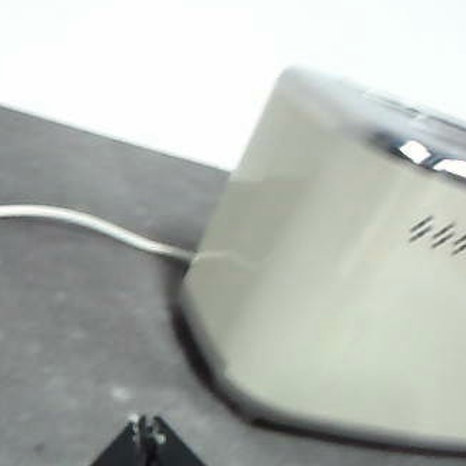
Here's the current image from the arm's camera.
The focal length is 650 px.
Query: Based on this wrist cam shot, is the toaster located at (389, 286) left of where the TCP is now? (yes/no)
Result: No
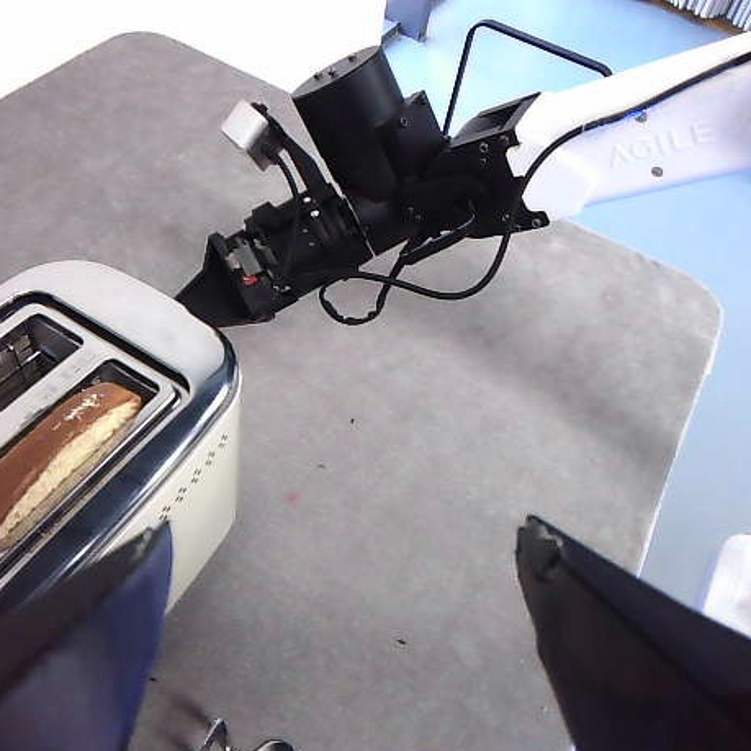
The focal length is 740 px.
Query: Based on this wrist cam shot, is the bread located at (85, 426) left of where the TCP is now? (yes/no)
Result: Yes
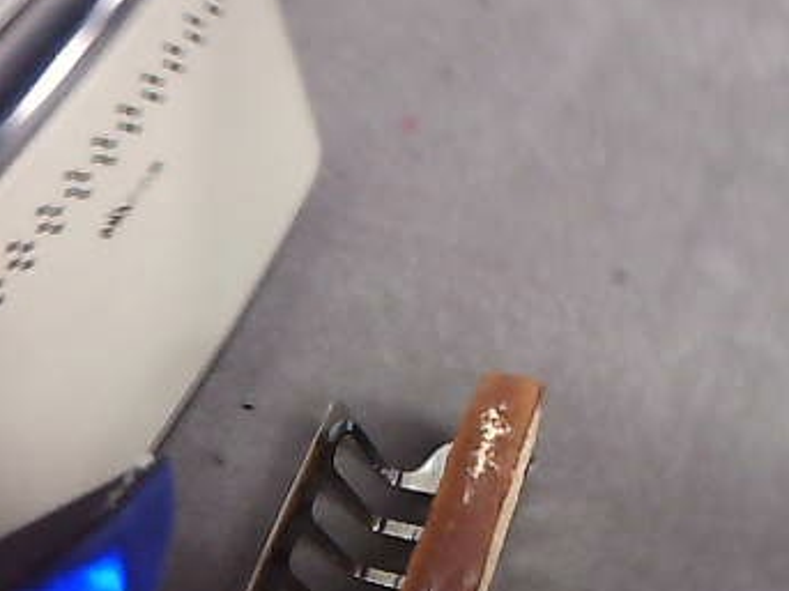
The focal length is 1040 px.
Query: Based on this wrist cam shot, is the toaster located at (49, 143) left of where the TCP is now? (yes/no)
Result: Yes
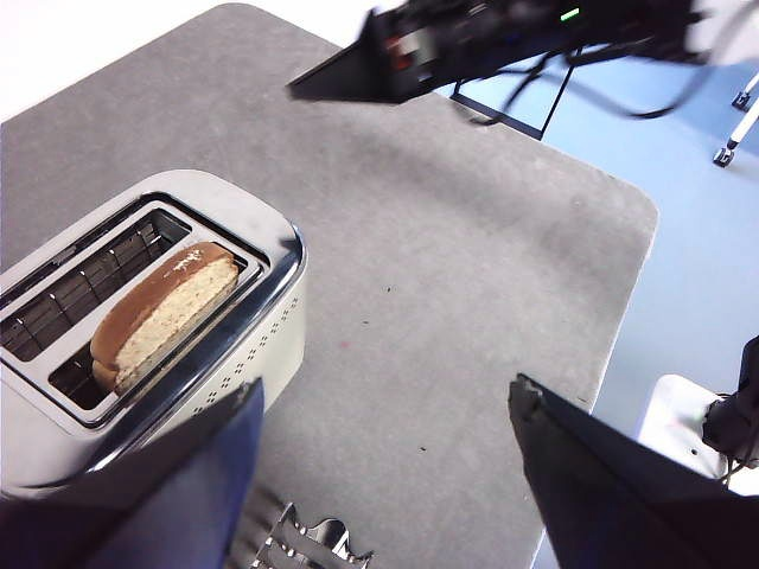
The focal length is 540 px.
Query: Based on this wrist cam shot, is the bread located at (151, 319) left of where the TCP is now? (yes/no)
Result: Yes
